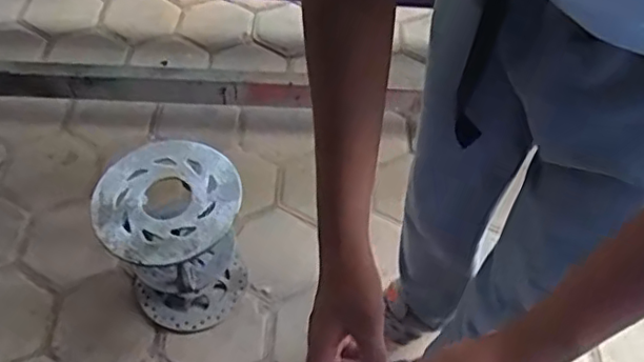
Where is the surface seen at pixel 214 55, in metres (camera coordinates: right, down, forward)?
(-0.277, -0.323, 1.640)

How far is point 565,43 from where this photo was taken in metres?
0.55

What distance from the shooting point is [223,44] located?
1.68 metres

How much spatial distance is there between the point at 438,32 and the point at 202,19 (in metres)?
1.17

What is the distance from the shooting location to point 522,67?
58.3 cm

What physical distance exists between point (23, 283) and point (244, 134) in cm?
56.2

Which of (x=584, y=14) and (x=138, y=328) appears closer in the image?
(x=584, y=14)

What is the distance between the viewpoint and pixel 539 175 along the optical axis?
0.72 metres

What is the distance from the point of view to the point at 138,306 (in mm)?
1204

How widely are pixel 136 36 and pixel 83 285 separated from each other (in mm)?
748

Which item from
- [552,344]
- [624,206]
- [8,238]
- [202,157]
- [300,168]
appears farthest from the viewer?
[300,168]

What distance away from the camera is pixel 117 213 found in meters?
1.03

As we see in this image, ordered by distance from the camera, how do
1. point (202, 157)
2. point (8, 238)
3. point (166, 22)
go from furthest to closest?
point (166, 22), point (8, 238), point (202, 157)

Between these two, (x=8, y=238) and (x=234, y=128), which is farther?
(x=234, y=128)

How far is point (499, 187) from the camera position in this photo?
30.88 inches

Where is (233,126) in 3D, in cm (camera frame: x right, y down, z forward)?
(-21.3, -13.0, 152.9)

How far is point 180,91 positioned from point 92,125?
0.26 meters

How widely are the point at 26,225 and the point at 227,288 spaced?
0.44 meters

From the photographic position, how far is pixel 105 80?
4.480 feet

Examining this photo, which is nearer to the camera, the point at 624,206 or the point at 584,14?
the point at 584,14

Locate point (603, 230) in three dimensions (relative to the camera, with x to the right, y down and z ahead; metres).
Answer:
(0.276, 0.049, 0.625)

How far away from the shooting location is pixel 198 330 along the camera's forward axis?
3.888ft

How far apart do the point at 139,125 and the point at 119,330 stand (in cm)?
51.5
